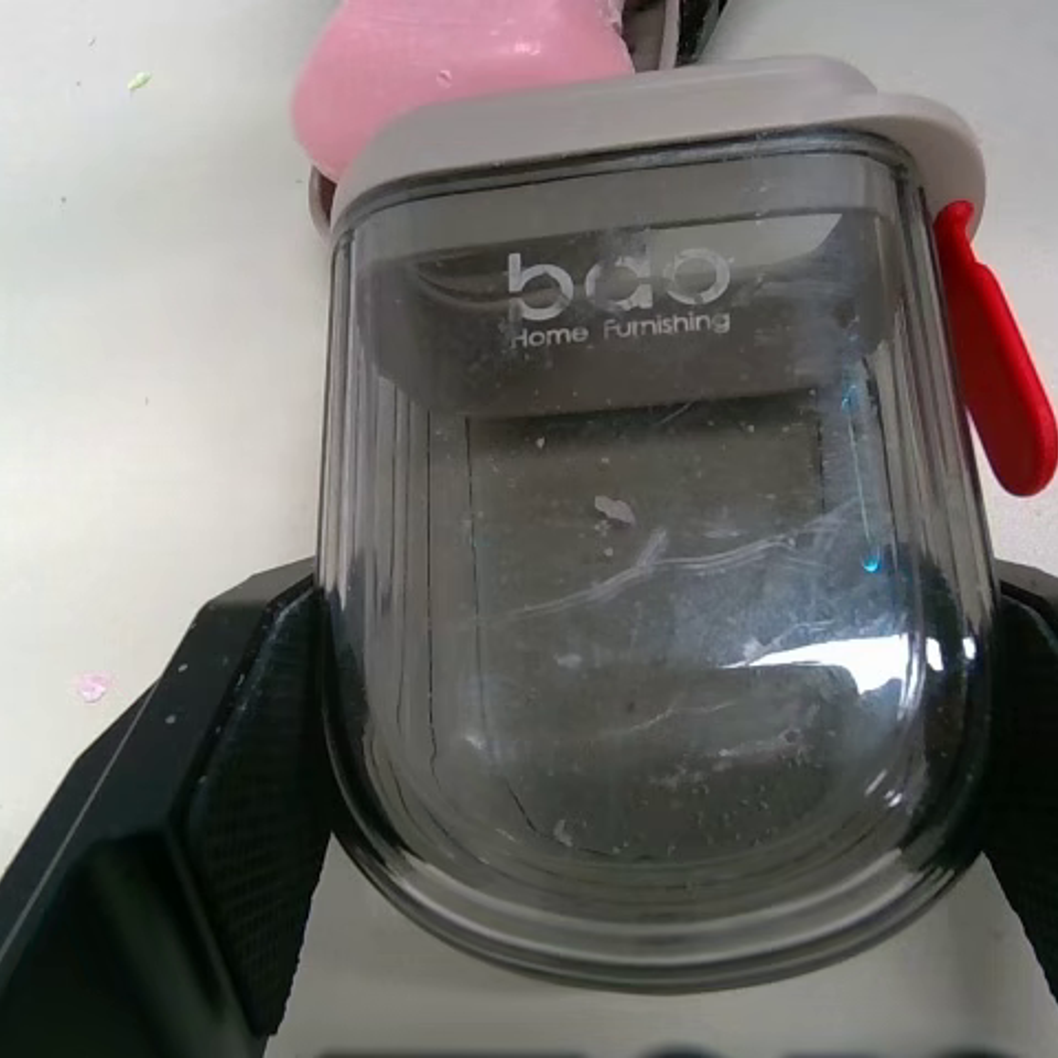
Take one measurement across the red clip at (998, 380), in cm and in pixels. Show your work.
Actual size ~ 3.1 cm
Endpoints: (935, 224), (1042, 488)
Apparent size = sqrt((1042 - 935)**2 + (488 - 224)**2) = 285 px
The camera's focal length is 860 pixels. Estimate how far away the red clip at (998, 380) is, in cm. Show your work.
Depth = focal length * actual size / apparent size = 860 * 3.1 / 285 = 9.4 cm
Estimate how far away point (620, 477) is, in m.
0.09
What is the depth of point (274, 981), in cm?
7.2
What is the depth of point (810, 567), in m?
0.08
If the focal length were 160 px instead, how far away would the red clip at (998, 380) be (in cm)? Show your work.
Depth = focal length * actual size / apparent size = 160 * 3.1 / 285 = 1.7 cm
